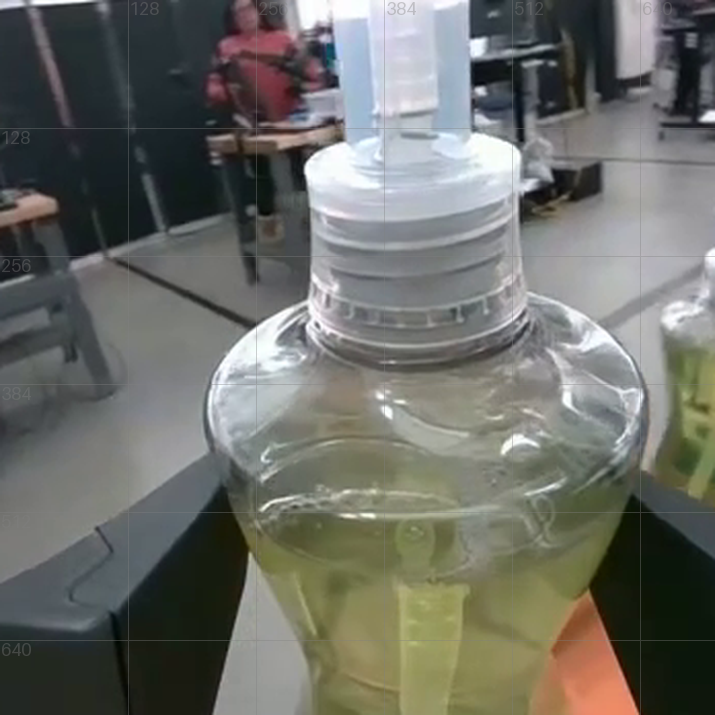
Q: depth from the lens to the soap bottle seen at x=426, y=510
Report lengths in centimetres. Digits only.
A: 7.8
